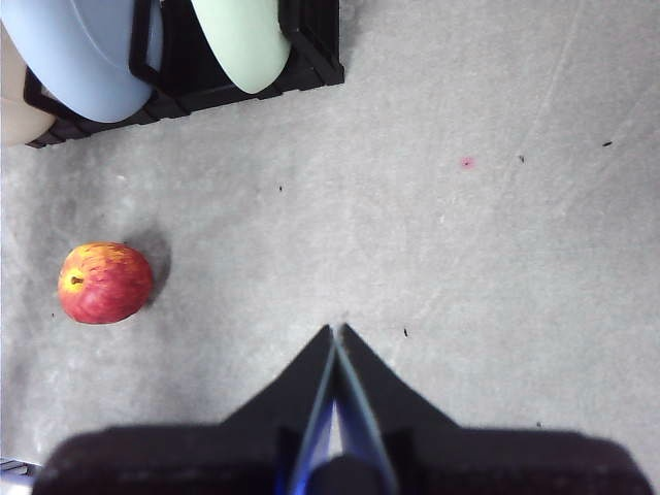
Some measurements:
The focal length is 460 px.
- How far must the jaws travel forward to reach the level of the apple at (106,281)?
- 0.245 meters.
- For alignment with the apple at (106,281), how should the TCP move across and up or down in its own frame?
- Left: 0.196 meters, down: 0.099 meters.
